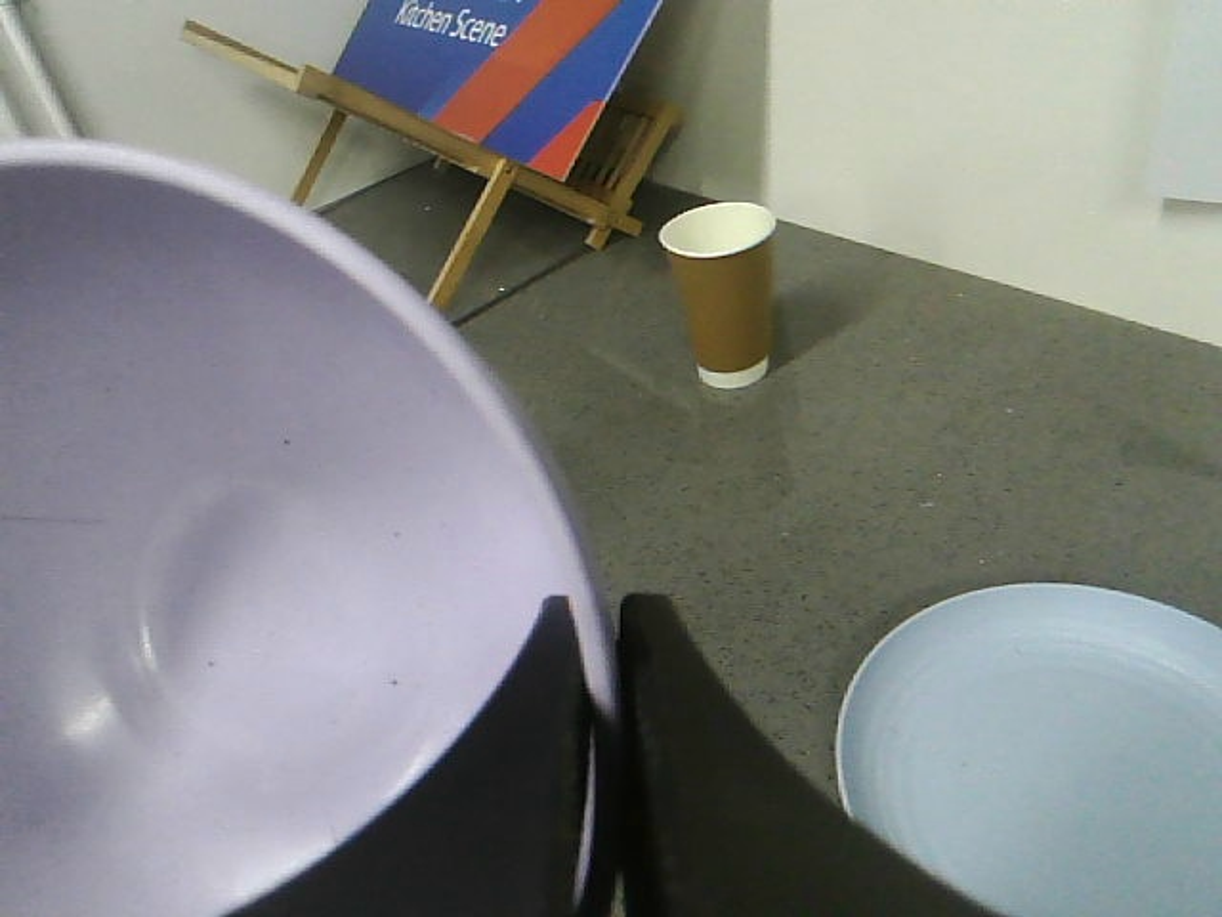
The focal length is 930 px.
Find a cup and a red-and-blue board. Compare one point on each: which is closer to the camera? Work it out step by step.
Cup: pixel (722, 268), depth ~ 69.2 cm
Red-and-blue board: pixel (516, 75), depth ~ 90.2 cm
Depths: 69.2 < 90.2
Closer: cup
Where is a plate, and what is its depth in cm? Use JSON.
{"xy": [1028, 736], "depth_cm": 47.4}
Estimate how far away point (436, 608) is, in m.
0.150
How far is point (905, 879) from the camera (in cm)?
6.2
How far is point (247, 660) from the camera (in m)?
0.159
